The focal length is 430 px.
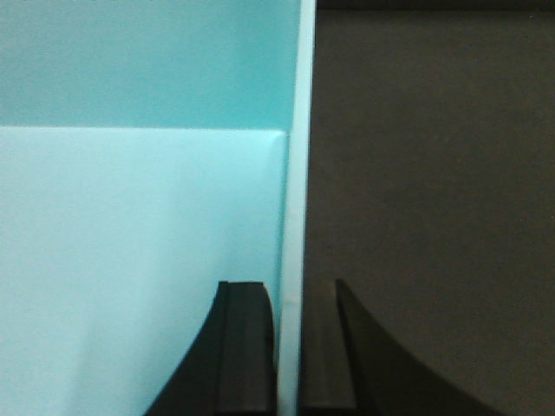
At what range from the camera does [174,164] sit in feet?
0.77

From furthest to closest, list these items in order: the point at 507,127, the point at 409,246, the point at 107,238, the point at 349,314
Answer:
the point at 507,127
the point at 409,246
the point at 107,238
the point at 349,314

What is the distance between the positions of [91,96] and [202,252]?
0.11m

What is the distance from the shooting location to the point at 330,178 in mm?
556

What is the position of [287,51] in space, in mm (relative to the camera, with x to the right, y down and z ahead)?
(5, -70, 212)

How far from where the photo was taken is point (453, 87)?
2.253ft

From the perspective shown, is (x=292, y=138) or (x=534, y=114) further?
(x=534, y=114)

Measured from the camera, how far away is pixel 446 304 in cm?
45.0

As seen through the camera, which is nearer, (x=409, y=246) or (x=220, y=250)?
(x=220, y=250)

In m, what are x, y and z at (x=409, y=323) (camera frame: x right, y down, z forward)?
(0.134, 0.132, 0.440)

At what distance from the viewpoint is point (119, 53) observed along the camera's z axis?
227 mm

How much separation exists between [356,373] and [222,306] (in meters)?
0.03

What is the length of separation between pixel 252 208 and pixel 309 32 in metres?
0.10

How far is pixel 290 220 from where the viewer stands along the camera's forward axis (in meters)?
0.13

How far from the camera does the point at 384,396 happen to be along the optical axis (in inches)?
2.91

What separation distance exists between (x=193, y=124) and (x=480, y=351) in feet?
1.16

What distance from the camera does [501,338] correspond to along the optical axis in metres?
0.42

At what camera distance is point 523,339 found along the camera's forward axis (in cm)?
42.2

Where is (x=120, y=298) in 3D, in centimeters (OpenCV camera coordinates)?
(-7.7, 5.2, 21.3)

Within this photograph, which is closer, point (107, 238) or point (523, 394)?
point (107, 238)

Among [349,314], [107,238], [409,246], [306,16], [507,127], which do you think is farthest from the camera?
[507,127]

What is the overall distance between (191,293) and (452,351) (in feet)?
1.03
